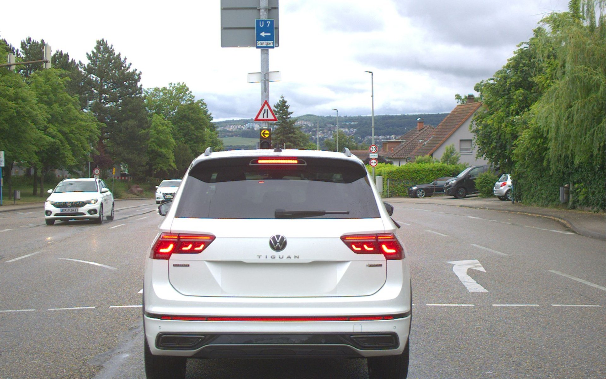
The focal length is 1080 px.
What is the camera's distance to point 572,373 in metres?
8.25

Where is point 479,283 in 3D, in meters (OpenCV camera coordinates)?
(2.43, 1.33, 14.76)

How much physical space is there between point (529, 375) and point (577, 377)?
355 mm

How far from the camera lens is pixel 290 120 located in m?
36.7

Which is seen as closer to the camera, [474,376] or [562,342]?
[474,376]

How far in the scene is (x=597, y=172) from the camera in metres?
39.6

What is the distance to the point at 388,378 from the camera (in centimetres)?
688

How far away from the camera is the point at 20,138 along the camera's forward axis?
68.5 m

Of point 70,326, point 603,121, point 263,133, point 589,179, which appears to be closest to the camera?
point 70,326

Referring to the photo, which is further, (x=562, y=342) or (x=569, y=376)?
(x=562, y=342)

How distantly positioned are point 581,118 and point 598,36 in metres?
2.72

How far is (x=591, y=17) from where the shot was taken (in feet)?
137

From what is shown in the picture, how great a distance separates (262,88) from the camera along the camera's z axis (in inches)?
1440

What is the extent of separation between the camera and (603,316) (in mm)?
11670

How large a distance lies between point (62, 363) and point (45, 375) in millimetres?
536

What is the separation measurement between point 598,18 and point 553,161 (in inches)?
355

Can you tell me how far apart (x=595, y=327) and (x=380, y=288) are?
474cm

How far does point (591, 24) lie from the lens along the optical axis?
41763 mm

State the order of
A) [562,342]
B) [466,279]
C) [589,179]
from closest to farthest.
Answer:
[562,342] → [466,279] → [589,179]

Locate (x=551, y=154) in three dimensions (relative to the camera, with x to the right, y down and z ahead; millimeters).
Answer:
(9953, -1213, 42944)

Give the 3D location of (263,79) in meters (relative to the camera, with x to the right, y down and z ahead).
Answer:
(-1.30, -3.62, 37.01)

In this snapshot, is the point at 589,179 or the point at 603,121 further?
the point at 589,179

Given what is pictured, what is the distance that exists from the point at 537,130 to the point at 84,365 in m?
36.1
